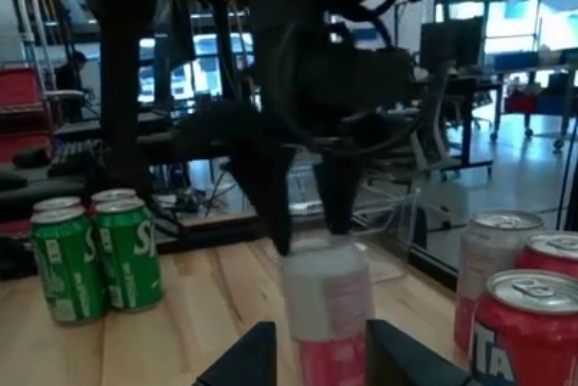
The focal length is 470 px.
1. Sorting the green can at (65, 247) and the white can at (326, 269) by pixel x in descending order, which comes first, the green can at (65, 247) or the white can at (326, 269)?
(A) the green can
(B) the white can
(B) the white can
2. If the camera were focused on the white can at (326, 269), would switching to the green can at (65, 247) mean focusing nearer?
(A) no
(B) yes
(A) no
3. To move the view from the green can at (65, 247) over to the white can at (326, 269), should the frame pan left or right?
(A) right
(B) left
(A) right
